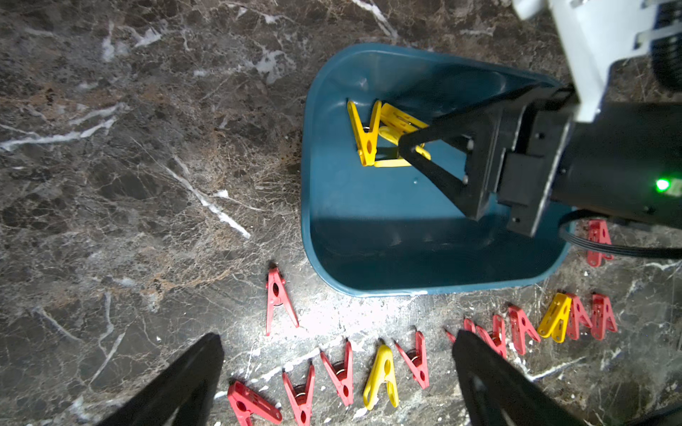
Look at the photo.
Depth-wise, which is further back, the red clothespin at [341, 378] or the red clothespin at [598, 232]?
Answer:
The red clothespin at [598, 232]
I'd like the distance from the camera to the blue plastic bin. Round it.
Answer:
0.23 meters
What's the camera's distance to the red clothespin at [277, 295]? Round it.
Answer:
0.21 meters
